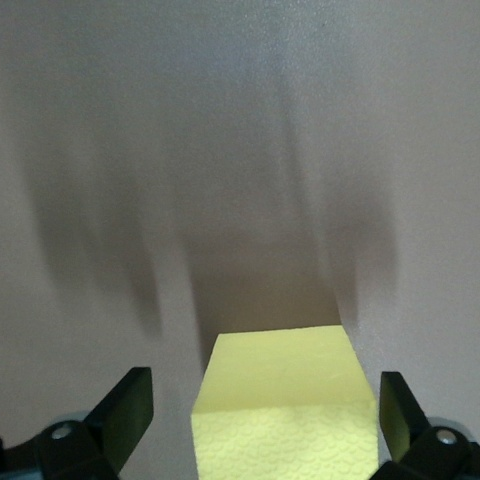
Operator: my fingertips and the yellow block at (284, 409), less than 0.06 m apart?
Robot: yes
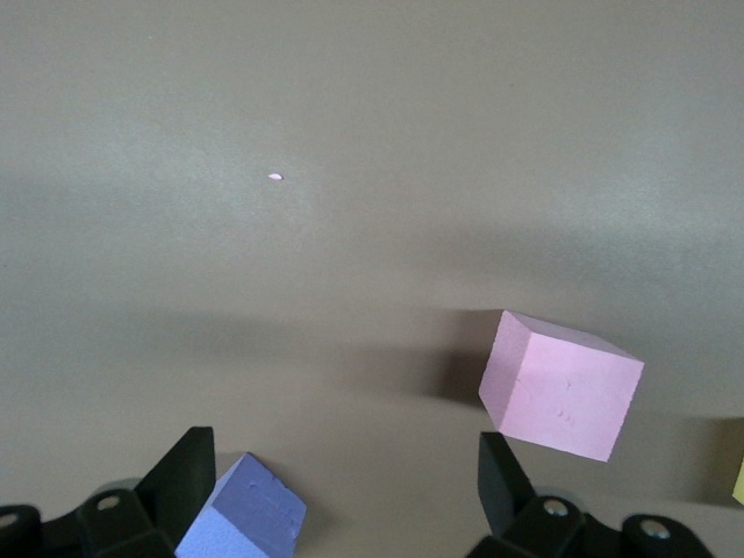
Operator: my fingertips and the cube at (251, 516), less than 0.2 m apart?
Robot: yes
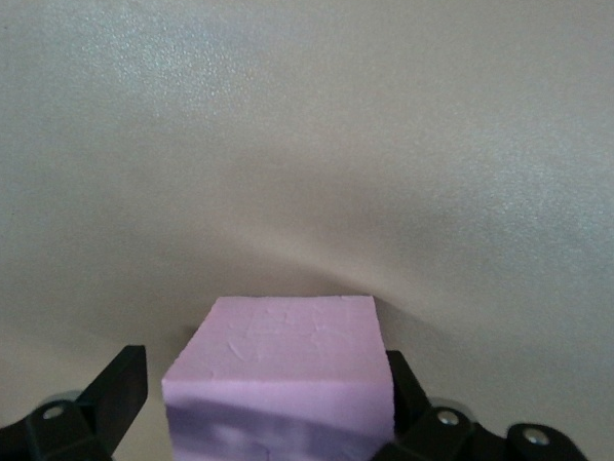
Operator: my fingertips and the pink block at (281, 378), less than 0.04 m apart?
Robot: no
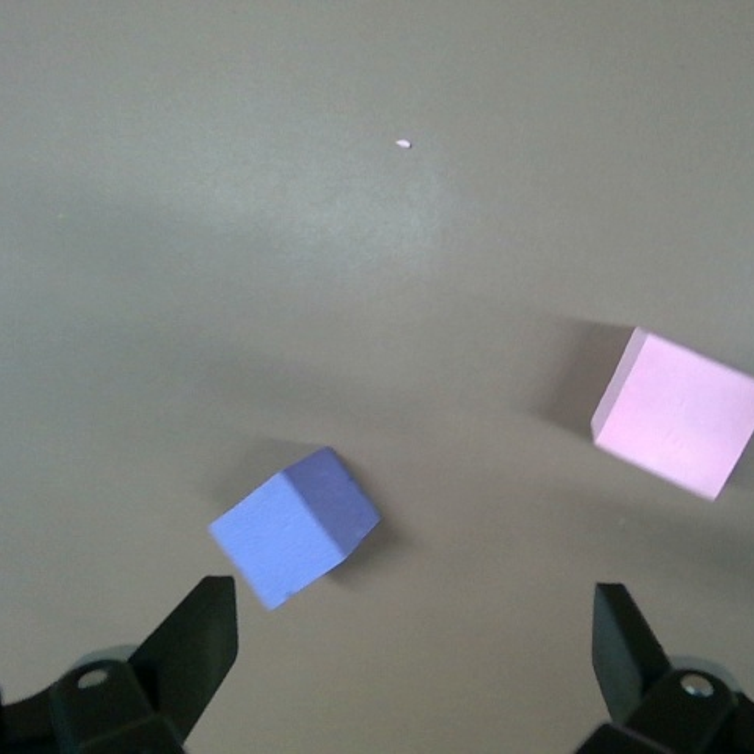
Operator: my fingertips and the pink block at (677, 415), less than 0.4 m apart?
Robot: yes
